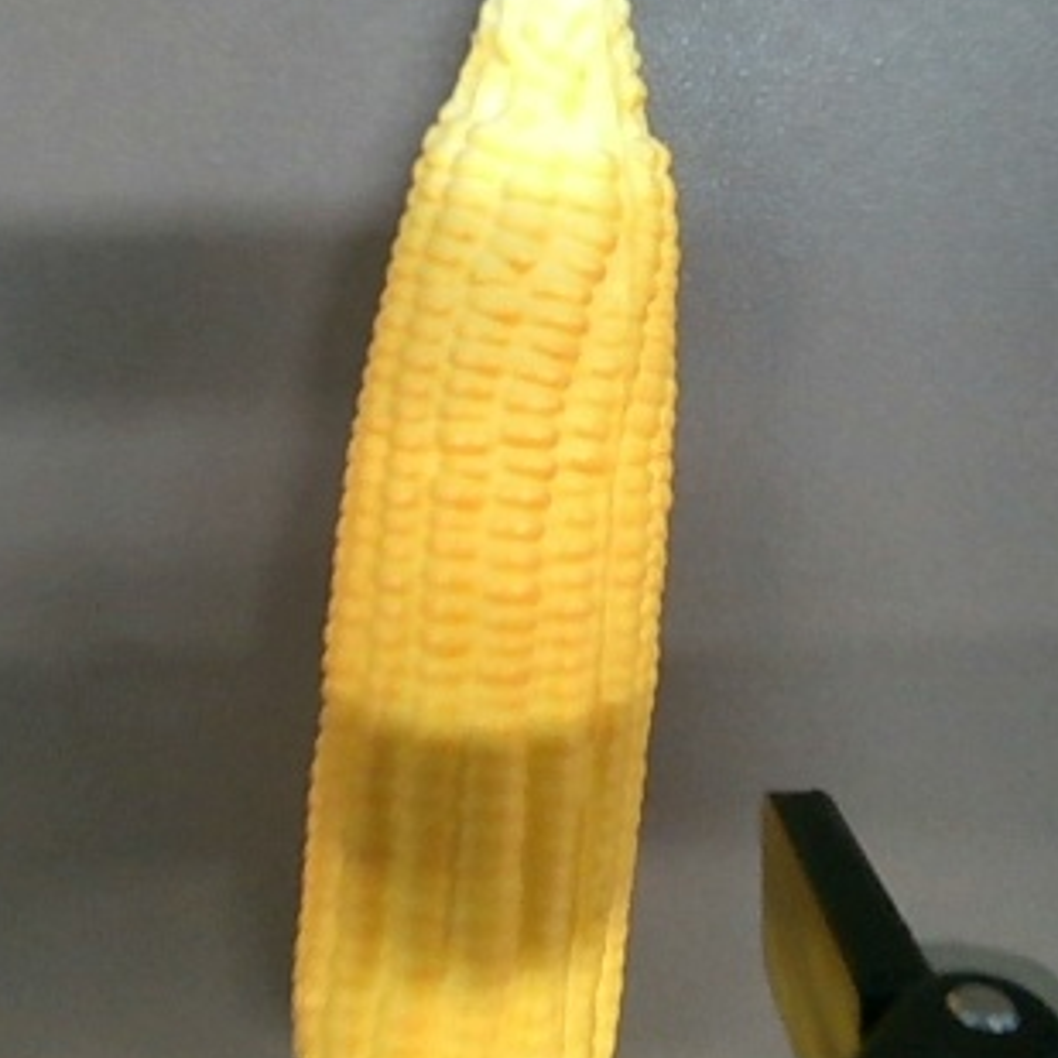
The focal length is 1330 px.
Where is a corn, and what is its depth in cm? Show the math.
Pixel: (505, 498)
Endpoints: (341, 514), (665, 546)
Apparent size = sqrt((665 - 341)^2 + (546 - 514)^2) = 326 px
Real size ≈ 4.4 cm
Distance = focal length * real size / apparent size = 1330 * 4.4 / 326 = 18.0 cm
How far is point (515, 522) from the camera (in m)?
0.169
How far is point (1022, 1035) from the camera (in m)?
0.100
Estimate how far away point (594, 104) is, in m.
0.173
